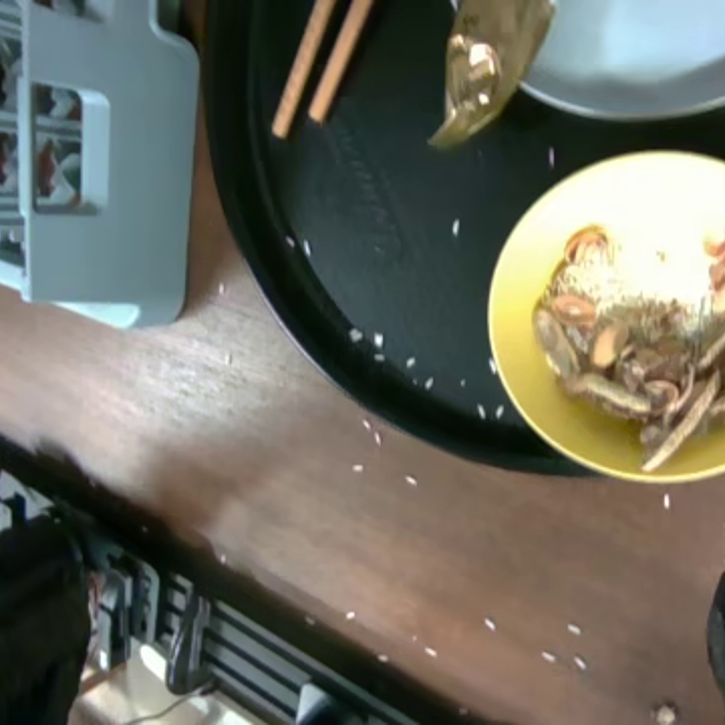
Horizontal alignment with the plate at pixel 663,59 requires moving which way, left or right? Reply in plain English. In this image, the plate at pixel 663,59 sits on the gripper's right.
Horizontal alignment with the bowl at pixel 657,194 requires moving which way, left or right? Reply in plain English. In this image, the bowl sits on the gripper's right.
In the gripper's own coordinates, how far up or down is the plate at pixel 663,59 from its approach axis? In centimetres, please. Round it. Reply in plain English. In the tool frame, the plate at pixel 663,59's up/down displacement from the approach line is 7 centimetres up.
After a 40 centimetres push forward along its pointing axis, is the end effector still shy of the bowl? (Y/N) N
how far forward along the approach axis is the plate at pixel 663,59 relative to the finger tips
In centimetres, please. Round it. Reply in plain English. The forward offset of the plate at pixel 663,59 from the gripper's fingertips along the tool axis is 21 centimetres.
